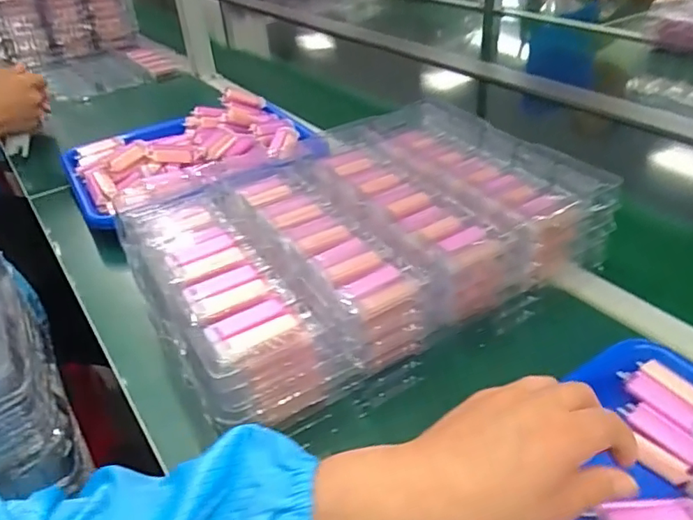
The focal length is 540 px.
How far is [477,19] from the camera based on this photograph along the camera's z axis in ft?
6.27

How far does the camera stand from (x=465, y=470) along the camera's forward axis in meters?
0.27

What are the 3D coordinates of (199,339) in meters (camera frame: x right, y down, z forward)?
(-0.100, 0.054, 0.371)

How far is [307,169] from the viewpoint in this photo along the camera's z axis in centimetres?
62.0

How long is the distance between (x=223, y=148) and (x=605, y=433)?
0.63 m

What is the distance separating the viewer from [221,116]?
0.82 meters

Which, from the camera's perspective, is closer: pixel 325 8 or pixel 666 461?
pixel 666 461

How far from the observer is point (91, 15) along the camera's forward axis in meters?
1.46

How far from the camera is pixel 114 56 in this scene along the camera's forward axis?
146.8 centimetres

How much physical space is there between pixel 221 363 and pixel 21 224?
2.271 ft

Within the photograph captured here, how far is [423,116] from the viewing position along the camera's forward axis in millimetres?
684

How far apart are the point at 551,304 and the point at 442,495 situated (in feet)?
1.03

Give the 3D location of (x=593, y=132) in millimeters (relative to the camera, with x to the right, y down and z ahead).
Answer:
(920, -475, 1993)

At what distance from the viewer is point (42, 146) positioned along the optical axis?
0.93 m

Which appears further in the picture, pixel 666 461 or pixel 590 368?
pixel 590 368

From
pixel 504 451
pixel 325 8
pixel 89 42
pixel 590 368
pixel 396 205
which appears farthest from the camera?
pixel 325 8

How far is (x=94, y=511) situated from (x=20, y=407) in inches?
9.91

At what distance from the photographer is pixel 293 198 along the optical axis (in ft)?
1.87

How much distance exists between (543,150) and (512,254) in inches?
5.97

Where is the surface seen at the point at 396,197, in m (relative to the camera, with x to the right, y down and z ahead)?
(0.053, -0.065, 0.564)

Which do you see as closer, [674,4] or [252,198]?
[252,198]

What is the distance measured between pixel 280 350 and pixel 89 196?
46.4cm

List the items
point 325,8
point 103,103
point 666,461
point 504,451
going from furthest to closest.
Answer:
point 325,8
point 103,103
point 666,461
point 504,451
